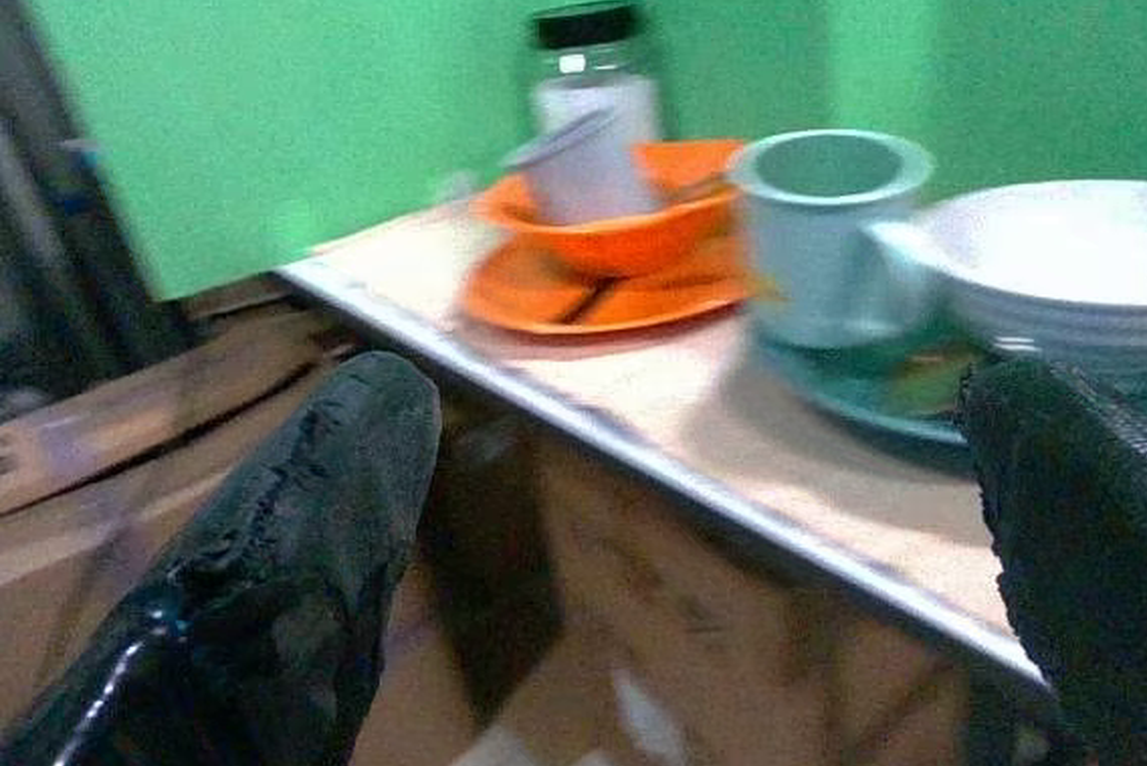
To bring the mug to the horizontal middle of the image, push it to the left.
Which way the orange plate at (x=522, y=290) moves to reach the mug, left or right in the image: right.
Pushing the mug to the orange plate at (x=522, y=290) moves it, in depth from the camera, farther
